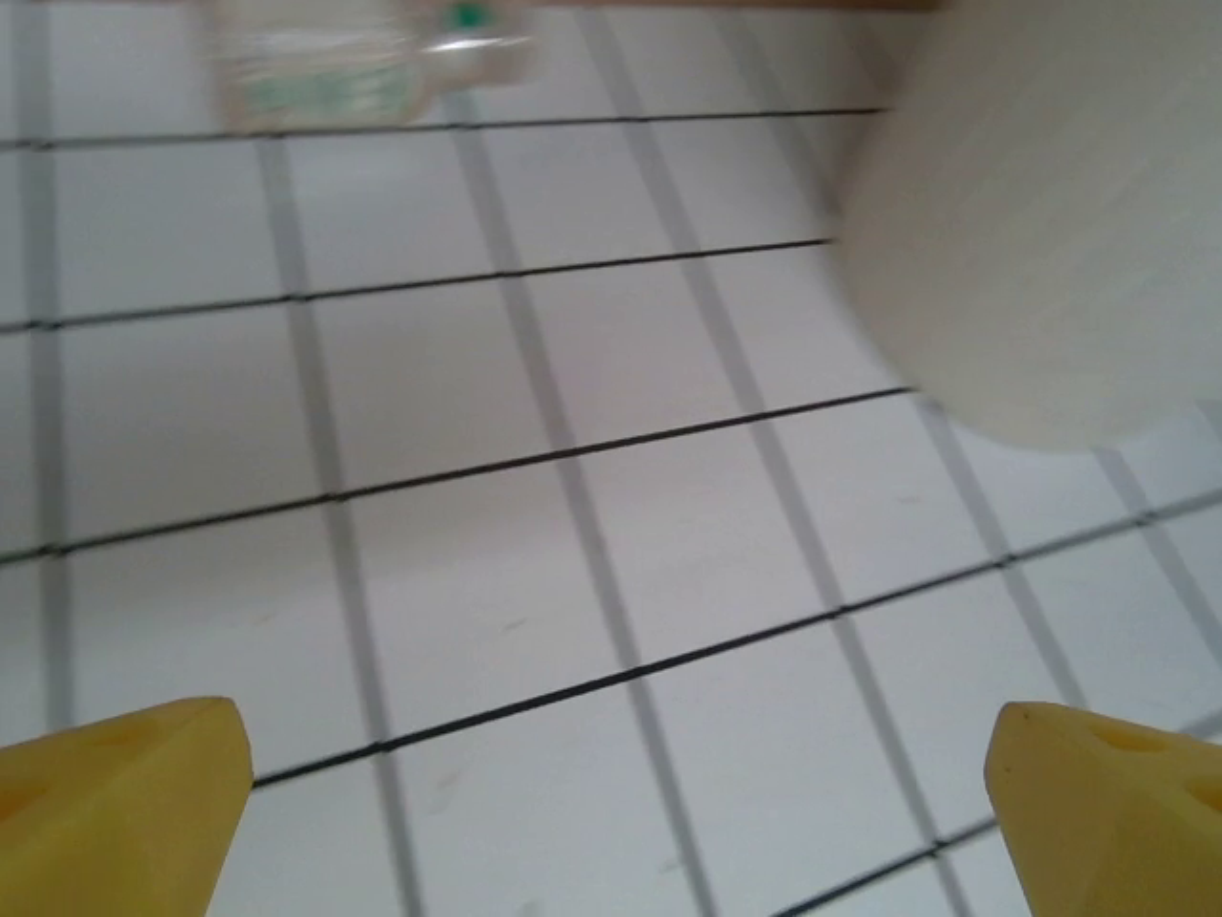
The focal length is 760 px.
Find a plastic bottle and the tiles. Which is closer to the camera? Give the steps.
Plastic bottle: at (354, 58), depth ≈ 35.5 cm
Tiles: at (621, 803), depth ≈ 28.3 cm
Depths: 28.3 < 35.5
Closer: tiles
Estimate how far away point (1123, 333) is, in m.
0.306
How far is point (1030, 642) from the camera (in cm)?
35.3
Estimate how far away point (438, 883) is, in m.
0.259
